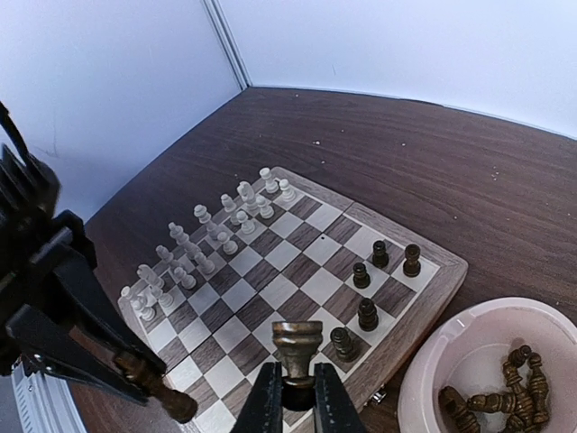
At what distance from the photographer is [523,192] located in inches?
11.82

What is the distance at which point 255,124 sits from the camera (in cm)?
59.7

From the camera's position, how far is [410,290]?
24.8 cm

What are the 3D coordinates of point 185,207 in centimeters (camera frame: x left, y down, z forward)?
(17.2, -1.0, 47.1)

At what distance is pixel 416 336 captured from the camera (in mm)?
218

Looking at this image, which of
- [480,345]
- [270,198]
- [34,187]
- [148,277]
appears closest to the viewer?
[34,187]

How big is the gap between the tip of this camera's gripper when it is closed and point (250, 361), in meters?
0.17

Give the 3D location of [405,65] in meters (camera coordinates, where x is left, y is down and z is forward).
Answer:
(-0.206, -0.272, 0.489)

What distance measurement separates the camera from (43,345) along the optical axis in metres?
0.10

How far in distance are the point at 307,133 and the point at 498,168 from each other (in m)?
0.31

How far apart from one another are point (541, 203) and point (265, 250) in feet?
1.09

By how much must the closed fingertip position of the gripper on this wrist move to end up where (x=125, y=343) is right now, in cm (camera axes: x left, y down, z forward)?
(8.6, 1.0, 3.7)

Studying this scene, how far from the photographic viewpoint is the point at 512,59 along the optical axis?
34.6 cm

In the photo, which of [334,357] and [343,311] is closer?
[334,357]

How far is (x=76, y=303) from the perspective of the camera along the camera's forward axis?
0.409 feet

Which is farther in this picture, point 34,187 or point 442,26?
point 442,26

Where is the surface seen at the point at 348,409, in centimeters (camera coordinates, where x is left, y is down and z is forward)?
(-1.4, 4.9, 6.5)

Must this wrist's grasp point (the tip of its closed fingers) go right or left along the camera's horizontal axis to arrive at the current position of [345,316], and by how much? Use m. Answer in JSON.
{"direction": "right", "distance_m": 0.044}

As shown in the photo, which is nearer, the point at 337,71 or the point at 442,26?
the point at 442,26

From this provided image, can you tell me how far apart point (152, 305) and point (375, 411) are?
0.26 meters

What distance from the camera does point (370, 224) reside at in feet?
1.02

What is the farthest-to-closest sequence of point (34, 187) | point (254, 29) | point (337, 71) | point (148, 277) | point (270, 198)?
point (254, 29) > point (337, 71) > point (270, 198) > point (148, 277) > point (34, 187)

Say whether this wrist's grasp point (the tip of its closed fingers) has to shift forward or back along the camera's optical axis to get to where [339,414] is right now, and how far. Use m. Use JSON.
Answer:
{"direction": "back", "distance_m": 0.030}

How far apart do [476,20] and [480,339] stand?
17.43 inches

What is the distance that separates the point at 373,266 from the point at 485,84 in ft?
1.26

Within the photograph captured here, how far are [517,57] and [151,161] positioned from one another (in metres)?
0.78

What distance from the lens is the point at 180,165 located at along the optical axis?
1.895 ft
